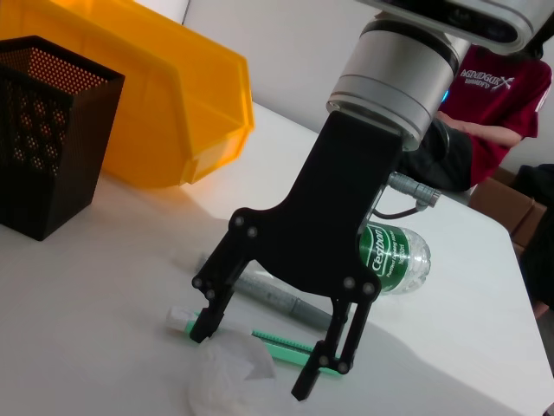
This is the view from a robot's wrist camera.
**Question:** So is the ball at 227,378 further from the camera than 10 cm, would you say?
**Answer:** Yes.

**Question:** depth of the pen holder at 43,130
Answer in cm. Round it.
**Answer:** 32

**Question:** Depth to the spot at 125,303, please. Answer in cm. Round it.
**Answer:** 34

**Question:** Camera distance of the spot at 196,87 (cm)? Round it.
**Answer:** 54

**Question:** Please estimate how far the pen holder at 43,130 lies from the spot at 93,91. Answer in cm. Round it.
**Answer:** 4

